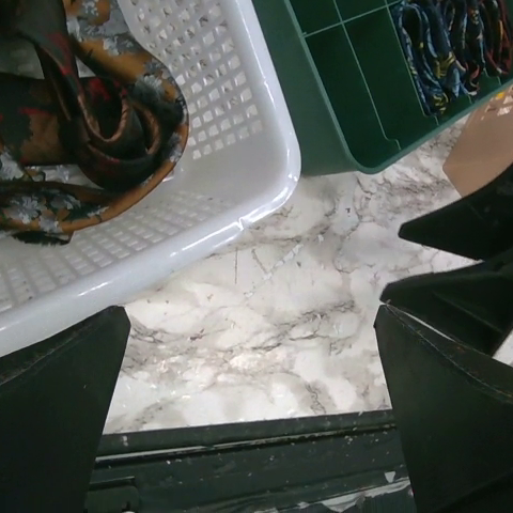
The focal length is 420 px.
fingertips—the white basket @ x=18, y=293 distance? A rough figure will do. Tell me briefly.
I'd put it at 14 cm.
How far do the fingertips need to slide left or right to match up with the green divided tray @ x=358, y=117? A rough figure will do. Tell me briefly.
Approximately 8 cm to the right.
Tell me the along-axis distance from the gripper's tips to the green divided tray. A rough figure will do. Tell me briefly.
Around 25 cm to go.
